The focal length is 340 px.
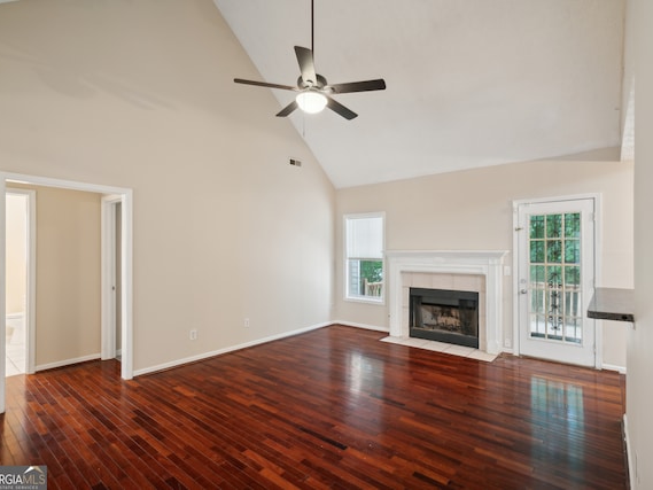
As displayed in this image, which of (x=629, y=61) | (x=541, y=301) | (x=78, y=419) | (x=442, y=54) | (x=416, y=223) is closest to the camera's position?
(x=629, y=61)

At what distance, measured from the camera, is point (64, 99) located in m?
3.66

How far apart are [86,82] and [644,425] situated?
534 centimetres

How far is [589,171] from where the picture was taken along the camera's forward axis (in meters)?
4.15

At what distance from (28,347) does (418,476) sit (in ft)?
15.6

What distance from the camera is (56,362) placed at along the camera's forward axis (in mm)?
4582

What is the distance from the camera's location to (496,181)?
4904mm

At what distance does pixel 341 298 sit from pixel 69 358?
14.2 ft

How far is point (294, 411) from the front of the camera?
10.6 feet

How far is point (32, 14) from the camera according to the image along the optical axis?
3460 mm

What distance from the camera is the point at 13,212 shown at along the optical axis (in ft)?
20.7

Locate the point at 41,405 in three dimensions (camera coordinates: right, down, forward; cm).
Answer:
(-276, 156, 346)

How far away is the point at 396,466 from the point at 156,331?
10.9 feet

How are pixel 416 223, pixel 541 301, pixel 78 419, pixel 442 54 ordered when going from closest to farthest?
pixel 78 419 < pixel 442 54 < pixel 541 301 < pixel 416 223

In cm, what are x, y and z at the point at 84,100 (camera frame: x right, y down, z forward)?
(-258, -155, 378)

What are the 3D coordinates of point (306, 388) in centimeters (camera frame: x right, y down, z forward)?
(-21, 156, 375)

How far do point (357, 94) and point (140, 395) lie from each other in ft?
14.9

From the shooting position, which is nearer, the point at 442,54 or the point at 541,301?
the point at 442,54

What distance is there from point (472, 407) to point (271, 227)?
3.88 metres

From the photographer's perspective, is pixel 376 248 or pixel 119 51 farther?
pixel 376 248

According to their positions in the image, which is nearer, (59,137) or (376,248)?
(59,137)

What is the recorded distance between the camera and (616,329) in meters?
4.02

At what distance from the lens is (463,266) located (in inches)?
202
